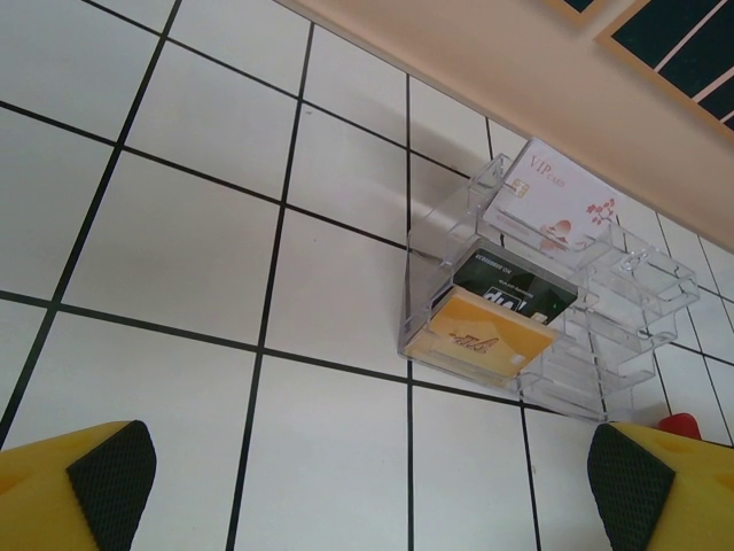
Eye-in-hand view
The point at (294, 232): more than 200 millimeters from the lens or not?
Yes
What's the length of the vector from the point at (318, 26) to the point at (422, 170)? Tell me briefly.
Straight line: 156 millimeters.
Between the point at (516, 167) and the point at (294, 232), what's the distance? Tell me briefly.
Best guess: 143 millimeters.
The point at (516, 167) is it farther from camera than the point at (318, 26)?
No
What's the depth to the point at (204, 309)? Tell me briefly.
243 millimeters, roughly.
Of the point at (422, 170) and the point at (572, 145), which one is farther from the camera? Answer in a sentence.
The point at (572, 145) is deeper.
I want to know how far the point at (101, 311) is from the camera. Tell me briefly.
Depth: 217 millimeters.
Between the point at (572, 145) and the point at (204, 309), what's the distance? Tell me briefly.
About 483 millimeters, straight-line.
